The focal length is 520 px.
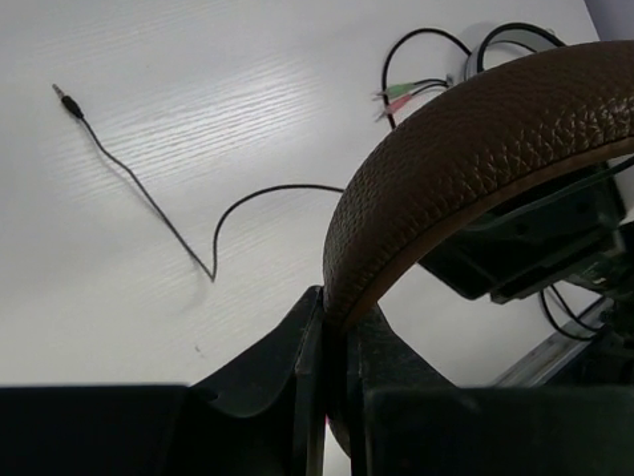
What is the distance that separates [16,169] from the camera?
420 millimetres

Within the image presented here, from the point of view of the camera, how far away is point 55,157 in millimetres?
431

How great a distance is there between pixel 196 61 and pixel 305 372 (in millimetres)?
449

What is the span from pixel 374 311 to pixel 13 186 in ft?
1.283

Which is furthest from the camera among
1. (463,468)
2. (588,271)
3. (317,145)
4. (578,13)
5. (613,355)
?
(578,13)

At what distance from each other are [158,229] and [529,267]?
1.000 feet

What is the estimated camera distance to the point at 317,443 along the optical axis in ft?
0.334

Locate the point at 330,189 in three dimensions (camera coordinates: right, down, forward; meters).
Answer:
(0.014, -0.048, 0.518)

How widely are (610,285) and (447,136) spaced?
0.928 feet

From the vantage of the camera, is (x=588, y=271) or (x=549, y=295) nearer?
(x=588, y=271)

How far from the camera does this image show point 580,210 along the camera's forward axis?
261 millimetres

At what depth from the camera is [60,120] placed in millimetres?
435

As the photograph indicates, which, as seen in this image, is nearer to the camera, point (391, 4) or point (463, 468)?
point (463, 468)

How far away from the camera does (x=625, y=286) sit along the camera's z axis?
320 mm

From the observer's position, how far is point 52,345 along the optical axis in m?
0.414

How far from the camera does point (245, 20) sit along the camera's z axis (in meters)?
0.505

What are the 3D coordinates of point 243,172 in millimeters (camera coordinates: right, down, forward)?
(-66, -61, 487)

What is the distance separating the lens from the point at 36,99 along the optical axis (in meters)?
0.430

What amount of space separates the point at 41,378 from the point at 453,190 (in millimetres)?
410

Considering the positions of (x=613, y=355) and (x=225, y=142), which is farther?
(x=613, y=355)

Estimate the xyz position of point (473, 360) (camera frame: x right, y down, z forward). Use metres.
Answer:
(0.173, 0.136, 0.560)

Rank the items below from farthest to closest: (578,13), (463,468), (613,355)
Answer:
(578,13) → (613,355) → (463,468)

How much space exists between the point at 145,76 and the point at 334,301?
16.39 inches
